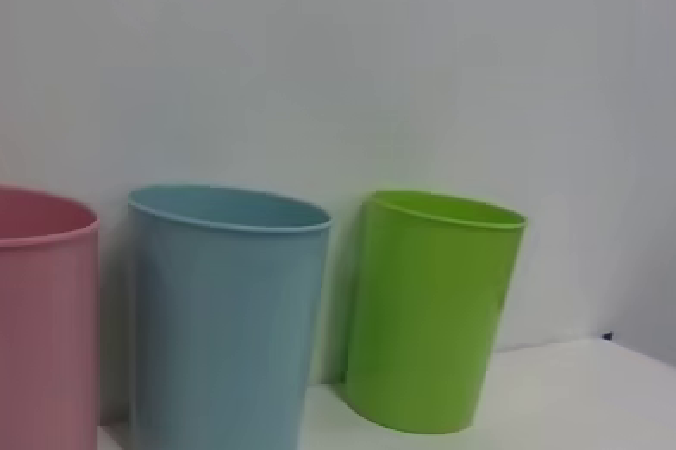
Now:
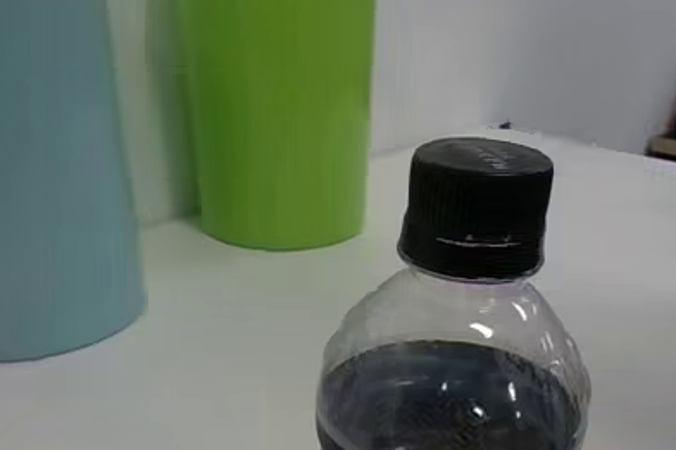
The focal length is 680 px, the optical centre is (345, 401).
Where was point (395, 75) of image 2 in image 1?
[521, 290]
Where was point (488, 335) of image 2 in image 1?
out of view
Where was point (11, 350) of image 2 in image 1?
out of view
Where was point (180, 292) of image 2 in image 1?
out of view
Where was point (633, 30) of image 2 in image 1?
out of view
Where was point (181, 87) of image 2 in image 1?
[352, 289]
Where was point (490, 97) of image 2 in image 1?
[599, 312]
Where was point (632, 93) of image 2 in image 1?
out of view
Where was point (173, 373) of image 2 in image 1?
out of view
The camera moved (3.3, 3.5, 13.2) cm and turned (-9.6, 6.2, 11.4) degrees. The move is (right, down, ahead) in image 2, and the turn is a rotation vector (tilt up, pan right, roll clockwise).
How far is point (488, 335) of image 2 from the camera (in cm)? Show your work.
Same point in image 1: out of view, so can't triangulate
Depth by eye ≈ 14.7 cm
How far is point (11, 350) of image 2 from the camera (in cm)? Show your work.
Same point in image 1: out of view, so can't triangulate
Depth by eye ≈ 41.8 cm
